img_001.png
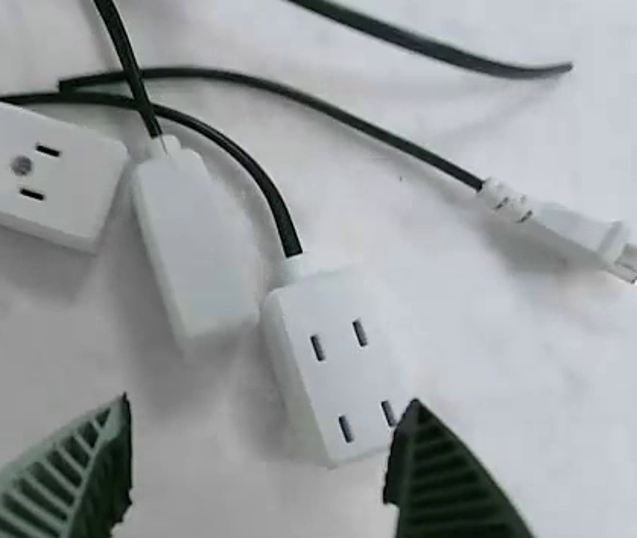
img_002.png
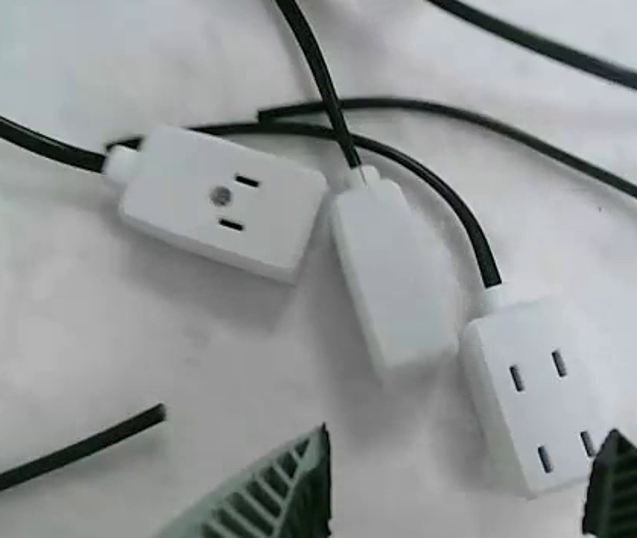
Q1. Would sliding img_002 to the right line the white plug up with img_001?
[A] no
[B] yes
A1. A

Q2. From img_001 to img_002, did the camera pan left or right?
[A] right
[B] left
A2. B

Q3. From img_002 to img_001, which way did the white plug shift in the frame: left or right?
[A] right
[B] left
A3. B

